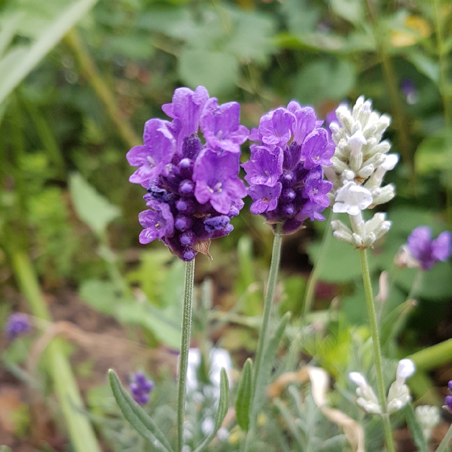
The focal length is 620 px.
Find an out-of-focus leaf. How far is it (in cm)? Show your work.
Position in the image: (134, 311)
Endpoints: (80, 287), (179, 332)
Size in pixels = √((179 - 80)² + (332 - 287)²) = 109 px
Actual size ≈ 3.6 cm
Depth = focal length × actual size / size in pixels = 620 × 3.6 / 109 = 20.5 cm
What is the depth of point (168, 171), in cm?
10.5
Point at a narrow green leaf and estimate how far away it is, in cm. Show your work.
Position in the image: (269, 362)
Endpoints: (252, 414), (286, 312)
Size in pixels = √((286 - 252)² + (414 - 312)²) = 108 px
Actual size ≈ 2.3 cm
Depth = focal length × actual size / size in pixels = 620 × 2.3 / 108 = 13.2 cm
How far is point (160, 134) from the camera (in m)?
0.104
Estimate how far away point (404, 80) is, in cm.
26.7
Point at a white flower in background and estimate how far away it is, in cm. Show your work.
Position in the image: (400, 386)
Endpoints: (393, 412), (408, 359)
Size in pixels = √((408 - 393)² + (412 - 359)²) = 55 px
Actual size ≈ 1.1 cm
Depth = focal length × actual size / size in pixels = 620 × 1.1 / 55 = 12.4 cm
